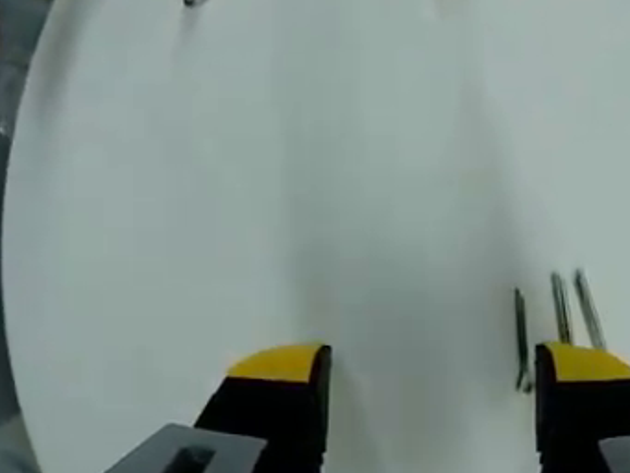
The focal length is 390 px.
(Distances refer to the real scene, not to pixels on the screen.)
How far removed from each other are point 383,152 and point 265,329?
82 millimetres

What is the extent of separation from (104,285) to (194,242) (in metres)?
0.063

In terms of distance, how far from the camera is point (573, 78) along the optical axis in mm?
126

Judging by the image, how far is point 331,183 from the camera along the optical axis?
0.491ft

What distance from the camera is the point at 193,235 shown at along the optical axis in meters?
0.165

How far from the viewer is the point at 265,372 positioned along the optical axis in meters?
0.101

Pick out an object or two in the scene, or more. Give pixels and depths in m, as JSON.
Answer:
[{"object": "loose cotter pins", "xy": [560, 313], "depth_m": 0.117}]

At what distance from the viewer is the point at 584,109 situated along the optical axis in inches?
4.84

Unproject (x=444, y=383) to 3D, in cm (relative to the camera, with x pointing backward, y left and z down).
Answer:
(-12.7, -4.2, 5.3)

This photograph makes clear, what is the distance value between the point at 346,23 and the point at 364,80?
3.4 centimetres

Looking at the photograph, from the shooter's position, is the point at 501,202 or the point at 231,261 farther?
the point at 231,261

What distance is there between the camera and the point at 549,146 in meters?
0.126

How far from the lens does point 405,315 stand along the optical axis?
0.135 meters

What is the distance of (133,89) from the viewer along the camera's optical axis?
0.635 feet

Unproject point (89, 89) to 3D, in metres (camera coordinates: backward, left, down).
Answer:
(-0.208, 0.150, -0.082)

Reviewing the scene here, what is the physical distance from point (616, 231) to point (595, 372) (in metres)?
0.067

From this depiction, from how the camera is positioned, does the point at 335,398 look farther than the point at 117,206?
No

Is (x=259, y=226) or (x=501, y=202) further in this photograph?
(x=259, y=226)
